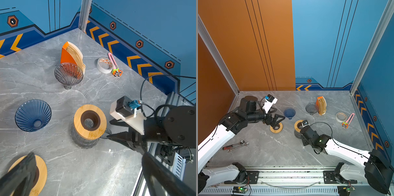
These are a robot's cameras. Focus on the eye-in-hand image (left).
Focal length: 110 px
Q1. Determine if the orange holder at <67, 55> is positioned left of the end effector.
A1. Yep.

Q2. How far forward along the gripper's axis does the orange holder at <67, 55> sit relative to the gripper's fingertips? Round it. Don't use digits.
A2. Forty-two centimetres.

